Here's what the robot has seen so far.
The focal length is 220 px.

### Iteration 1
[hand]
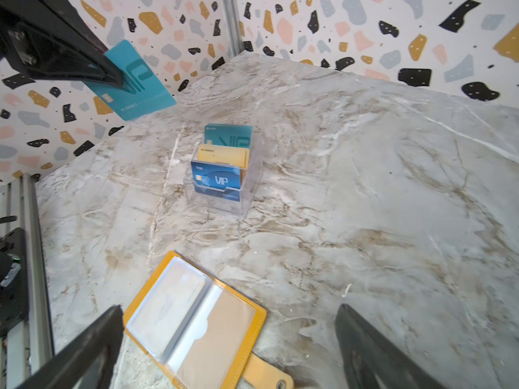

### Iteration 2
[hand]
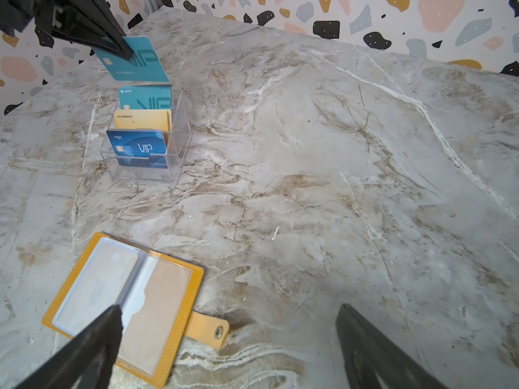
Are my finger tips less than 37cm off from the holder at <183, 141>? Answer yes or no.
yes

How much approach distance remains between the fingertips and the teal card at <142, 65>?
24.3cm

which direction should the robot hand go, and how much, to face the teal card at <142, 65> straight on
10.3cm left, then 9.6cm up

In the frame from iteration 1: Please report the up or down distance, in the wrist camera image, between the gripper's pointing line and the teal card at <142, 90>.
7.6cm up

